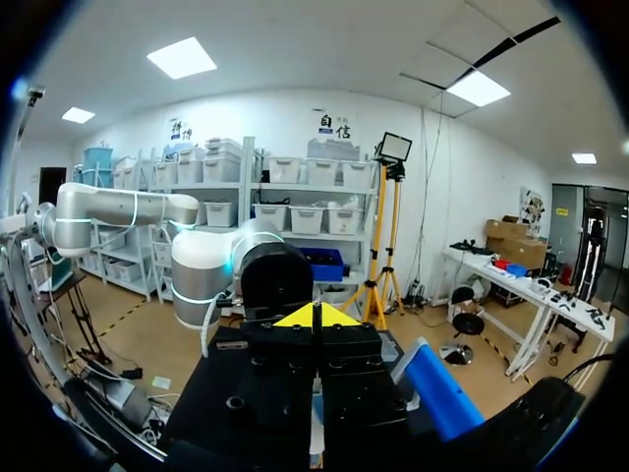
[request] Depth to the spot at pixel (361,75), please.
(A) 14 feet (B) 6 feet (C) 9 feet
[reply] B
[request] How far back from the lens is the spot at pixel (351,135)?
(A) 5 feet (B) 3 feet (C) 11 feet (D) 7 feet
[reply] D
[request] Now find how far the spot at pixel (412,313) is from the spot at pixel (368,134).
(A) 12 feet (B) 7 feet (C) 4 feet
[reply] B
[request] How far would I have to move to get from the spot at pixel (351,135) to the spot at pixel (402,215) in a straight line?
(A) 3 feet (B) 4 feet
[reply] B
